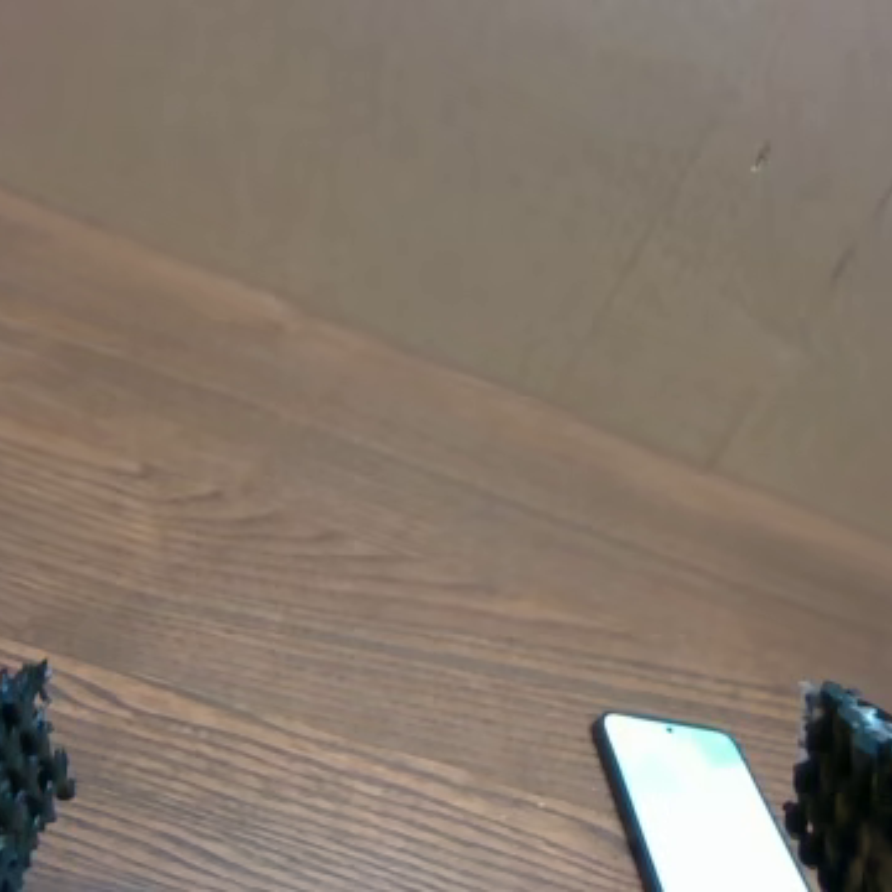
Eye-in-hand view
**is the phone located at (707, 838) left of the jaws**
no

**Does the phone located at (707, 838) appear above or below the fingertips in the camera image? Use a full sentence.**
The phone located at (707, 838) appears below the fingertips in the camera image.

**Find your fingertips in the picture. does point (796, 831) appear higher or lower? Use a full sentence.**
Point (796, 831) is lower in the picture.

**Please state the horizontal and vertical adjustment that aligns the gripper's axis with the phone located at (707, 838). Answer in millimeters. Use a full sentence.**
In the gripper's frame, pointing the fingers straight at the phone located at (707, 838) calls for a shift of 111 millimeters right and 213 millimeters down.

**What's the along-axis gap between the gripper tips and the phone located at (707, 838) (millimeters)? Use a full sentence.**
Measured along the approach axis, the fingertips are short of the phone located at (707, 838) by 151 millimeters.

